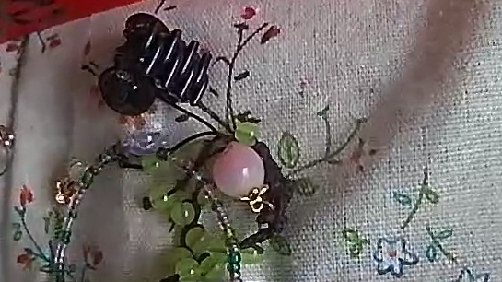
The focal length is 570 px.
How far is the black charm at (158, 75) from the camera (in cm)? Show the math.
Actual size ≈ 2.4 cm
Edges: (114, 54), (203, 97)
Size in the image = sqrt((203 - 114)^2 + (97 - 54)^2) = 99 px
Depth = focal length * actual size / size in the image = 570 * 2.4 / 99 = 13.8 cm
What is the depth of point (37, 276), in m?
0.159
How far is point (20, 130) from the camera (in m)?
0.169
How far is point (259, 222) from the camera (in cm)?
12.8
